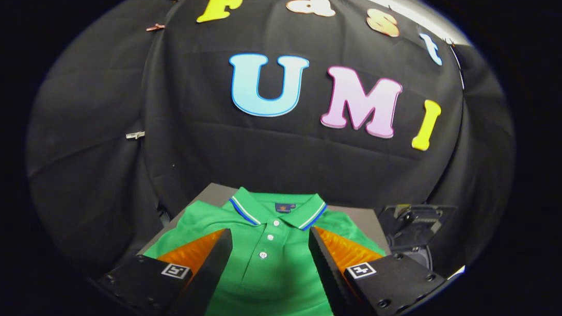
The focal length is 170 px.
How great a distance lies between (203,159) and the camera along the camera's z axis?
74.2 cm

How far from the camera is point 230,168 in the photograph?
29.85 inches

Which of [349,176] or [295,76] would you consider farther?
[349,176]

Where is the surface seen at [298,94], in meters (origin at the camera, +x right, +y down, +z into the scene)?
(0.069, -0.288, 0.625)

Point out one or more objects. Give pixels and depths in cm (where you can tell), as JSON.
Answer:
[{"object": "bench", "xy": [367, 220], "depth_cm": 28.9}, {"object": "stiff collar", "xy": [276, 210]}, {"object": "shirt", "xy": [269, 277]}]

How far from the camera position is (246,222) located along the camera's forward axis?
0.214 m

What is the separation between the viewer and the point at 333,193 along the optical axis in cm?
80.8

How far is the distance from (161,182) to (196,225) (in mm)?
765

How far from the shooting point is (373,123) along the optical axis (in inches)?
25.72

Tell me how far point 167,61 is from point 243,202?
82.1cm

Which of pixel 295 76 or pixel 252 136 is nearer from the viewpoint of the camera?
pixel 295 76

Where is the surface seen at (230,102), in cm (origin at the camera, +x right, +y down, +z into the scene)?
(-20.1, -25.8, 63.3)

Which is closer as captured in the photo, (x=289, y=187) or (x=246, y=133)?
(x=246, y=133)

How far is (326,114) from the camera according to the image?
26.00 inches

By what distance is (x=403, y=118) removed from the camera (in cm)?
62.6

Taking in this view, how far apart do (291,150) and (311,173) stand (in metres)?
0.160

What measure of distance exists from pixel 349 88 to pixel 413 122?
39.3 centimetres

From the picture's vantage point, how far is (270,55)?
554mm
